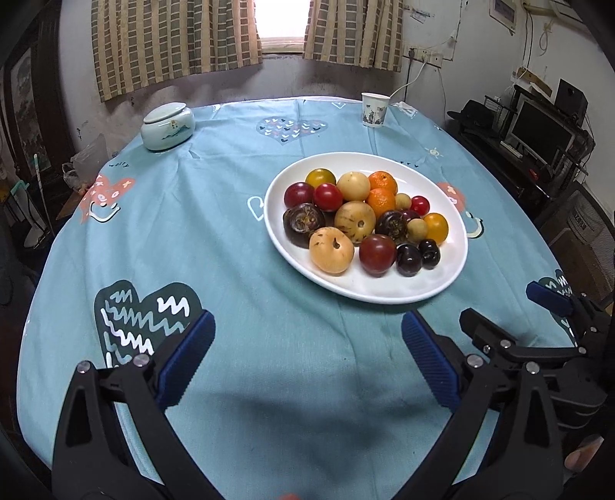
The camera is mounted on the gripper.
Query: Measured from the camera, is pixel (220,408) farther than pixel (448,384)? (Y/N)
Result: Y
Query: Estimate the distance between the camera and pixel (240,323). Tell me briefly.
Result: Maybe 206 mm.
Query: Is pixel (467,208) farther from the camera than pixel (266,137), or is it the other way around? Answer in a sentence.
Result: I'd go with pixel (266,137).
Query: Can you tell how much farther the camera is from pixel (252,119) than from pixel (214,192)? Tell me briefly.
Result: by 196 mm
